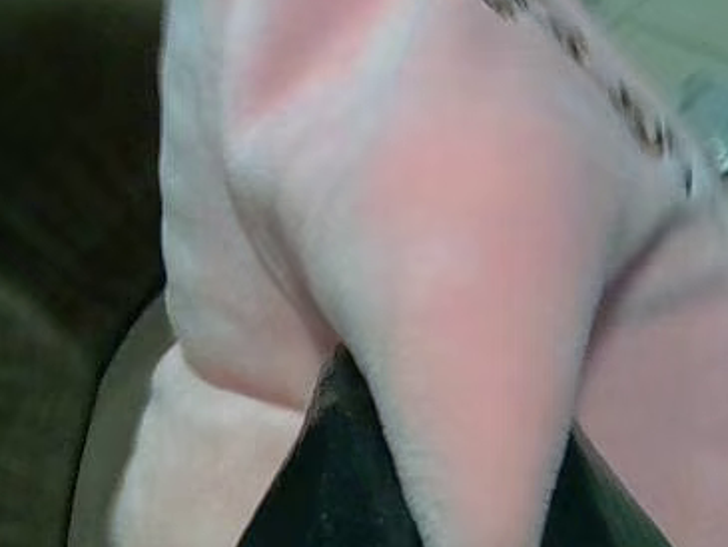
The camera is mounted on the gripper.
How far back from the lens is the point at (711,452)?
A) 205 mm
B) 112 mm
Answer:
B
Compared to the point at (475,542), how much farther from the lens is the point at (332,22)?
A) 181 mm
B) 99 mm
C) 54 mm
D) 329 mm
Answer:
C
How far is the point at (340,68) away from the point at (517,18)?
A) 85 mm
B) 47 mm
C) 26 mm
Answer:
C
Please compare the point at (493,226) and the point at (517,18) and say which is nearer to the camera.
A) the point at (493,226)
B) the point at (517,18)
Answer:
A
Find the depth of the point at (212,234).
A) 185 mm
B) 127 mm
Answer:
B
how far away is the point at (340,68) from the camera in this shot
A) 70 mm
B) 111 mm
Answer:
B
